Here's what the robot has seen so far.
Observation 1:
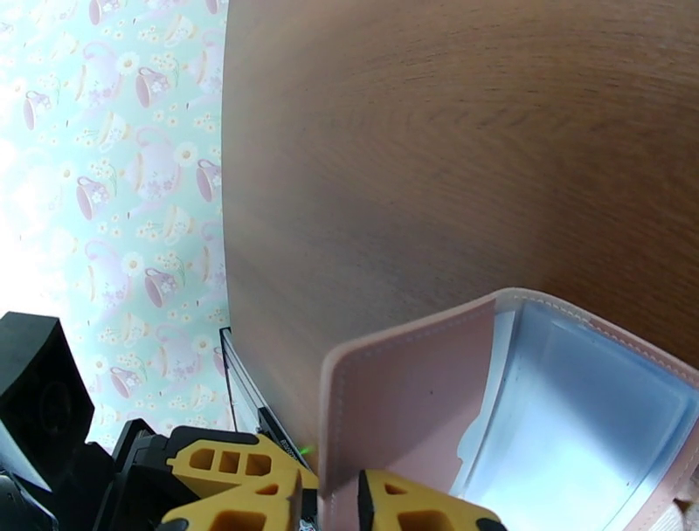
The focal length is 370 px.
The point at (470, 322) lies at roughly 95 mm from the camera.
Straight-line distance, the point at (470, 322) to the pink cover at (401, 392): 27 mm.
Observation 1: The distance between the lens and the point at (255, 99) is 314 mm.
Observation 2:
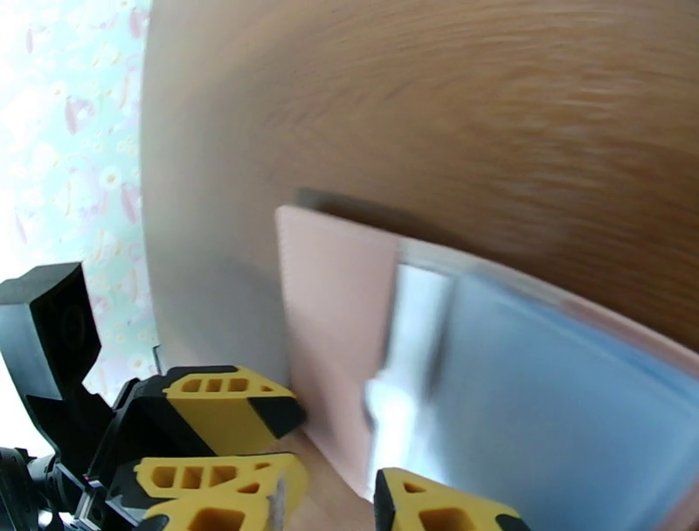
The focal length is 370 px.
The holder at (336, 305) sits 128 mm from the camera.
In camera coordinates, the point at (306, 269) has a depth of 137 mm.
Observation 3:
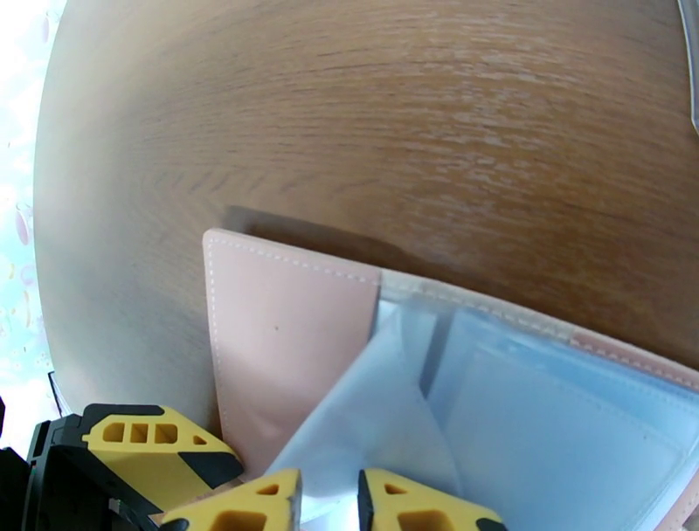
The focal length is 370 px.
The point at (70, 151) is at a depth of 205 mm.
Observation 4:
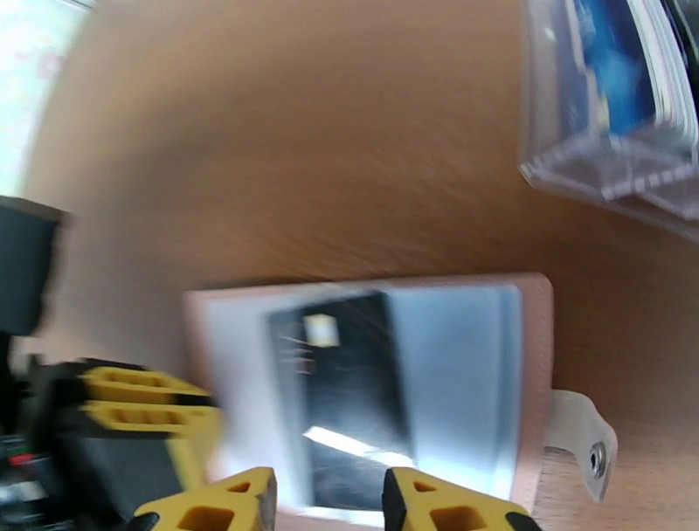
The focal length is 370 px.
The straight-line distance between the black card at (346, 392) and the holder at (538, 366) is 74 mm.
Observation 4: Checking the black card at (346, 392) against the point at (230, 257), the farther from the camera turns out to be the point at (230, 257).
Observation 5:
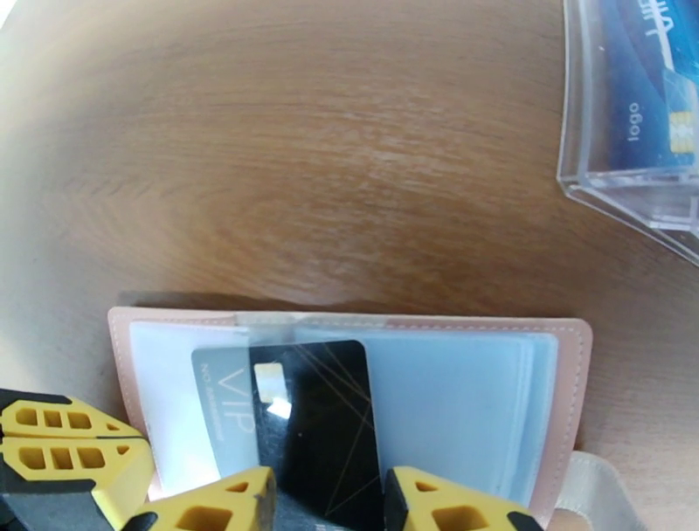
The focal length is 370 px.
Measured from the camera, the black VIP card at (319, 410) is 96 mm away.
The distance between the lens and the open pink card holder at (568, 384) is 88 mm.
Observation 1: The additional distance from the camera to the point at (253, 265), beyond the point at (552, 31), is 312 mm.
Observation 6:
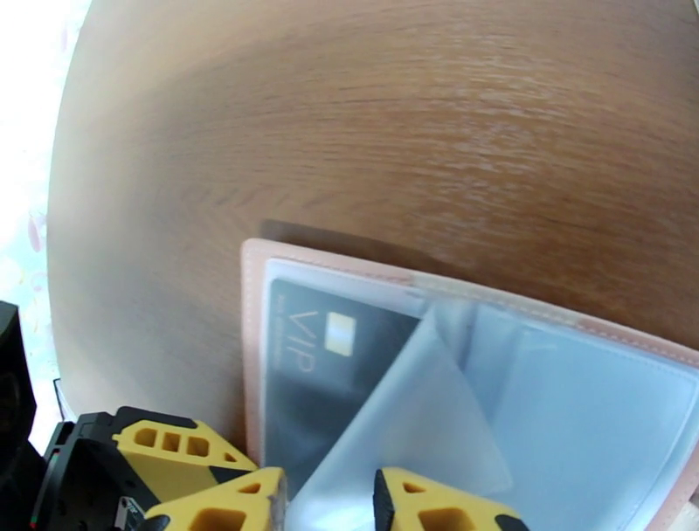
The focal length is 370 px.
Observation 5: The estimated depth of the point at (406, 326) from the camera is 99 mm.
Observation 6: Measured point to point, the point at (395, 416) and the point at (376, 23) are 117 mm apart.
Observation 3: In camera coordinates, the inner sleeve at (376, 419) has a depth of 90 mm.
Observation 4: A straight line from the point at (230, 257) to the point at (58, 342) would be 236 mm long.
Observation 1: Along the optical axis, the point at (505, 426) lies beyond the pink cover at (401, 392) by 34 mm.
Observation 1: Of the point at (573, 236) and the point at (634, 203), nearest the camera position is the point at (634, 203).
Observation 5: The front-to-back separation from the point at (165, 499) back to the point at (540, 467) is 25 mm.
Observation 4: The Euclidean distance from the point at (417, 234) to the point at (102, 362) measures 153 mm.
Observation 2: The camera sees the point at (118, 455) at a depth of 122 mm.
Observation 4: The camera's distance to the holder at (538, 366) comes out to 115 mm.
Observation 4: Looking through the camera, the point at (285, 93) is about 159 mm away.
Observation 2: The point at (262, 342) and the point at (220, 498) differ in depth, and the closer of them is the point at (220, 498).
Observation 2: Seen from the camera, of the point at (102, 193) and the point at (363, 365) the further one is the point at (102, 193).
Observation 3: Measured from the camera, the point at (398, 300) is 85 mm away.
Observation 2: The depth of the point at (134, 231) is 513 mm.
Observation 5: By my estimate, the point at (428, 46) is 91 mm from the camera.
